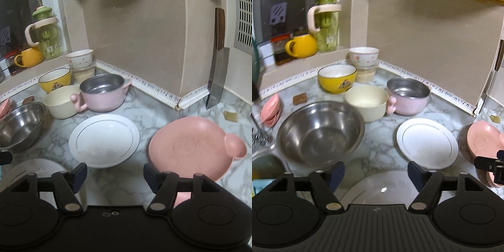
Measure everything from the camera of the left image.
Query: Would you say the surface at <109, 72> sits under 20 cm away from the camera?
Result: No.
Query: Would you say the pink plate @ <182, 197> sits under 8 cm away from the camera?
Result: No.
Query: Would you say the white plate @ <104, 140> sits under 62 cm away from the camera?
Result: Yes.
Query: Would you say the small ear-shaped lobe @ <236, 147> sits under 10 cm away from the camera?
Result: No.
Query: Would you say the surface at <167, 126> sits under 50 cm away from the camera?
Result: Yes.
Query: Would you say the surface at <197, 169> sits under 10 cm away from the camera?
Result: No.
